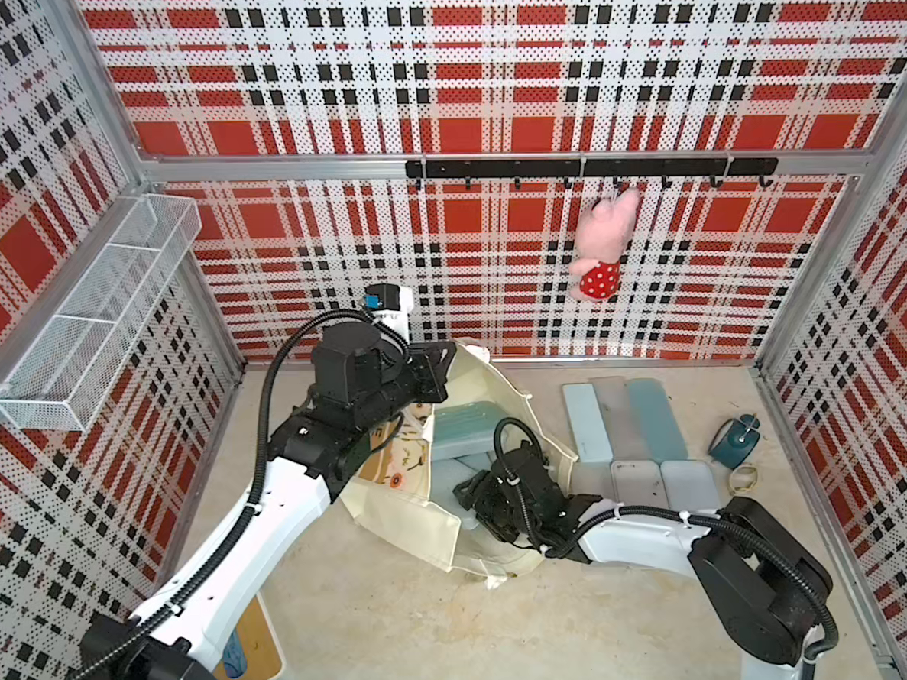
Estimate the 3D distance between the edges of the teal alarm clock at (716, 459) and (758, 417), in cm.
10.3
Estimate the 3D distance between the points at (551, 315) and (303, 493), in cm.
83.0
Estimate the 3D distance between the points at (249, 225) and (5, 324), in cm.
44.3
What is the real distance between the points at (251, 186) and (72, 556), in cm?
63.8
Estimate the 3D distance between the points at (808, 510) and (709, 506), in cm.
19.6
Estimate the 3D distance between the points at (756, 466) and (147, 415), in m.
1.09
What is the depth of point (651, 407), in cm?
115.0
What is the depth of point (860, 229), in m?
0.98
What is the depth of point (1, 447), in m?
0.67
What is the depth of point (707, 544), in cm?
51.2
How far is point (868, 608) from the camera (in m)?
0.93
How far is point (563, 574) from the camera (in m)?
0.92
